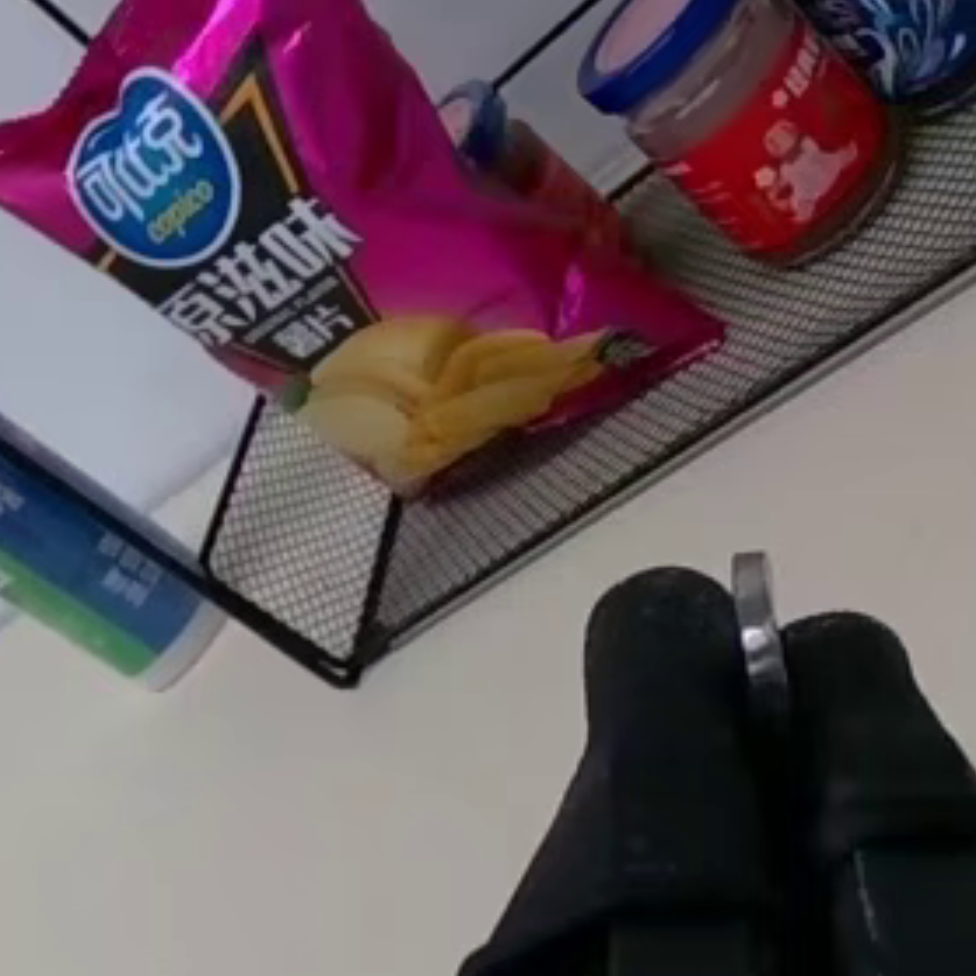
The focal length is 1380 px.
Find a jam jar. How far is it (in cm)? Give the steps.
Position in the image: (739, 99)
Opposite edges: (672, 177), (813, 36)
Size in the image = √((813 - 672)² + (177 - 36)²) = 199 px
Physical size ≈ 5.3 cm
Distance from the camera = focal length × physical size / size in the image = 1380 × 5.3 / 199 = 36.8 cm
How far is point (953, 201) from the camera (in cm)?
36.7
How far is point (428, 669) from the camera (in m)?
0.423
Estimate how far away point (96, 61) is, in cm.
36.8
